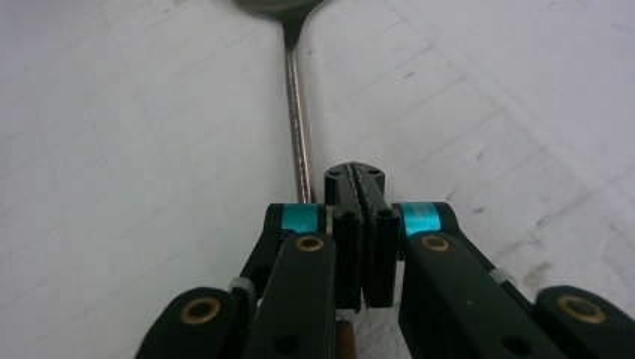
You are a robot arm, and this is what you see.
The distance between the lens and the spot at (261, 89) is 14.2 centimetres.
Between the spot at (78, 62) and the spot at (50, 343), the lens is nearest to the spot at (50, 343).
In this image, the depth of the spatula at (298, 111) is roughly 13.4 centimetres.
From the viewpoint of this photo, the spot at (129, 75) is 15.8 centimetres away.
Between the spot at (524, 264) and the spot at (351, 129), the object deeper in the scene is the spot at (351, 129).
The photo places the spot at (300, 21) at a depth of 15.3 centimetres.
